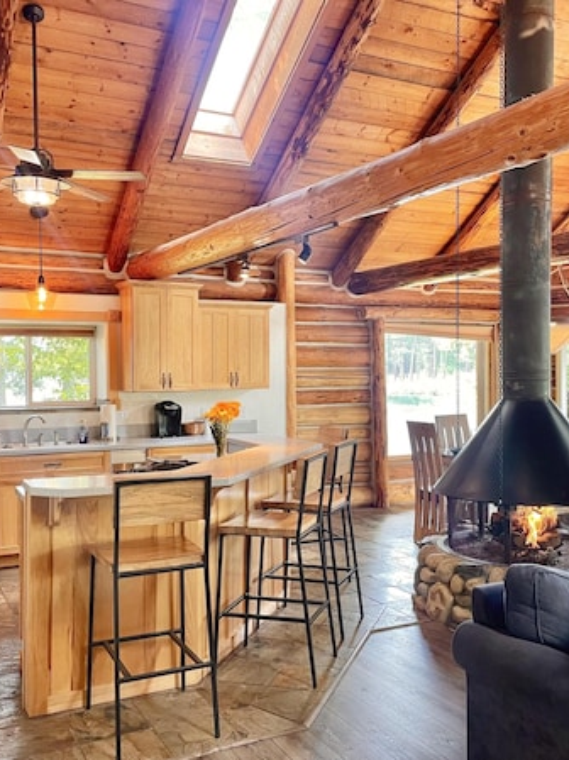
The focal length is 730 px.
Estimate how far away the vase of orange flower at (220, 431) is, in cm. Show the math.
Edges: (237, 401), (217, 456)
Real size: about 40.9 cm
Apparent size = sqrt((237 - 217)^2 + (456 - 401)^2) = 59 px
Depth = focal length * real size / apparent size = 730 * 40.9 / 59 = 506.1 cm
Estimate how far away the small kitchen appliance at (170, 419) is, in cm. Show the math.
Edges: (168, 400), (168, 437)
Real size: about 37.1 cm
Apparent size = 437 - 400 = 37 px
Depth = focal length * real size / apparent size = 730 * 37.1 / 37 = 732.0 cm
